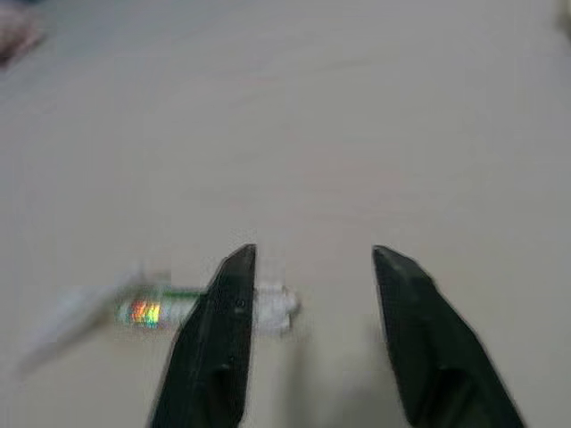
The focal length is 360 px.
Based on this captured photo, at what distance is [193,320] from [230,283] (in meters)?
0.013

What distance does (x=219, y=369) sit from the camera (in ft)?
0.213

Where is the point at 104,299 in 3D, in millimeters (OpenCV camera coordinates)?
(-129, 66, 256)

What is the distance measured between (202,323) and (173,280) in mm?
195

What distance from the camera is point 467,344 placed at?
69 mm

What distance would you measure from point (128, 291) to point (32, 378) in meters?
0.074

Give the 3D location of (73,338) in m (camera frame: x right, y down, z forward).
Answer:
(-0.142, 0.088, 0.239)

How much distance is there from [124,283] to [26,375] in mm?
78

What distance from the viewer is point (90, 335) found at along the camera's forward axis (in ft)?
0.779

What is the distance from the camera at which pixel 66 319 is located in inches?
9.83

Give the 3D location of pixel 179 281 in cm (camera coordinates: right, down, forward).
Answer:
(-7.5, 5.2, 25.5)

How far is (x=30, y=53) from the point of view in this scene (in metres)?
0.890

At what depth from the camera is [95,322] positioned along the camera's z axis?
0.244m

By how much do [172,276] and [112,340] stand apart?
55 mm

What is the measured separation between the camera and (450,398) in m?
0.069

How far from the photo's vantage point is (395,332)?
9.1 cm

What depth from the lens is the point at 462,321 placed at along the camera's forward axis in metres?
0.076
